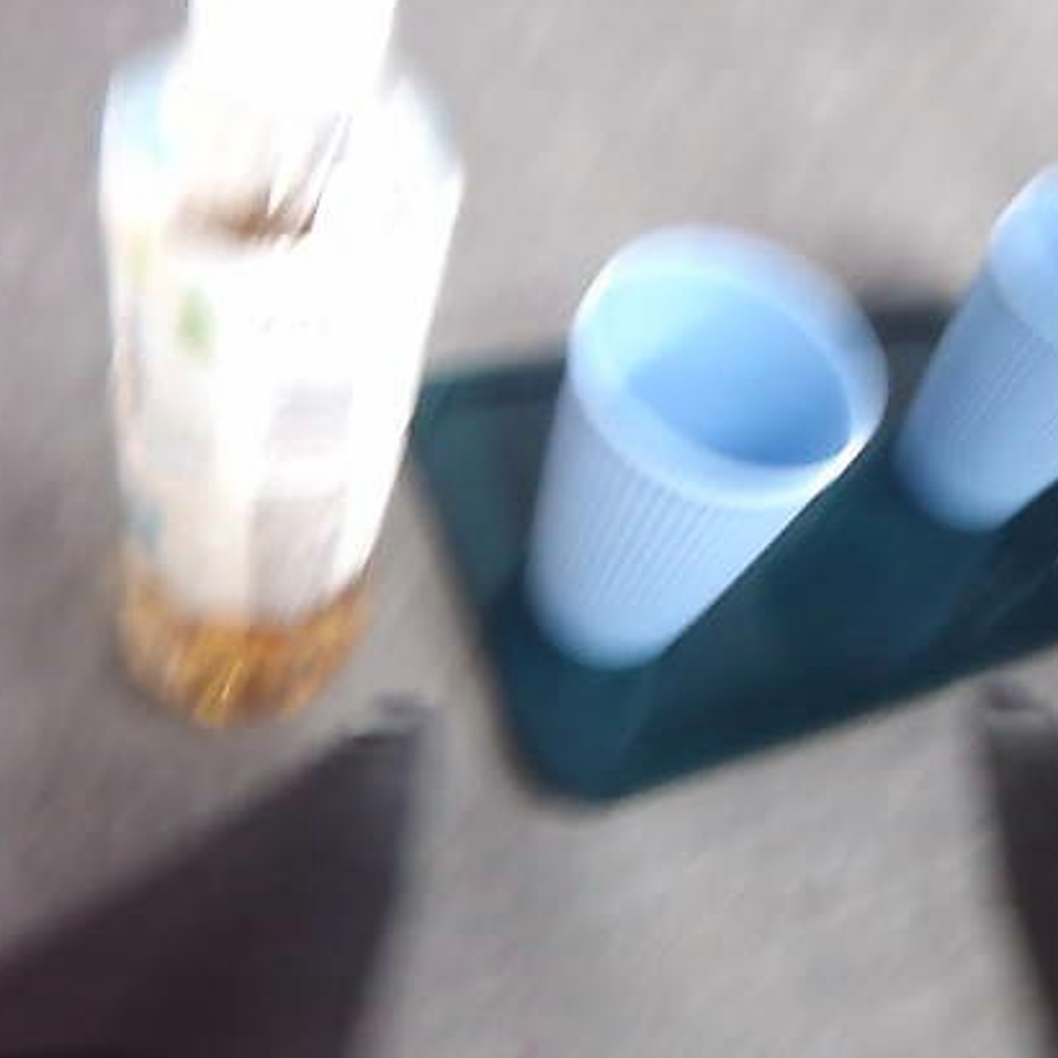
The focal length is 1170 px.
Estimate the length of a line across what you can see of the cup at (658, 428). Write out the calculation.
Actual size ≈ 7.7 cm
Edges: (569, 340), (773, 540)
Apparent size = √((773 - 569)² + (540 - 340)²) = 286 px
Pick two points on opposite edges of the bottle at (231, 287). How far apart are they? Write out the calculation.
Actual size ≈ 6.4 cm
Edges: (109, 287), (436, 287)
Apparent size = 436 - 109 = 327 px
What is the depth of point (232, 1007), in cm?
8.0
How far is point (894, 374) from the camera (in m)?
0.52
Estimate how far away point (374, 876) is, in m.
0.10
